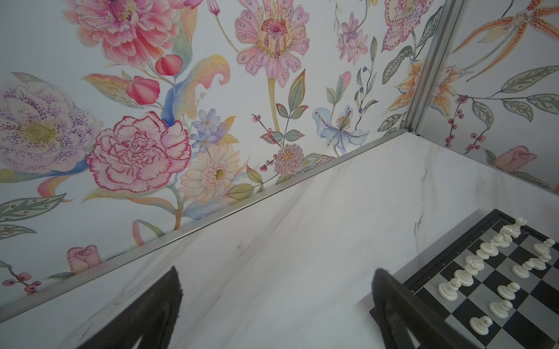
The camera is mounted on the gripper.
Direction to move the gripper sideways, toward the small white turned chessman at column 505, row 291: right.
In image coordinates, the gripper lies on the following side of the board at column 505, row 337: left.
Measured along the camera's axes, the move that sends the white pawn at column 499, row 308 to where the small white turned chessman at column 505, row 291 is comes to 2.2cm right, 1.3cm up and 1.3cm forward.
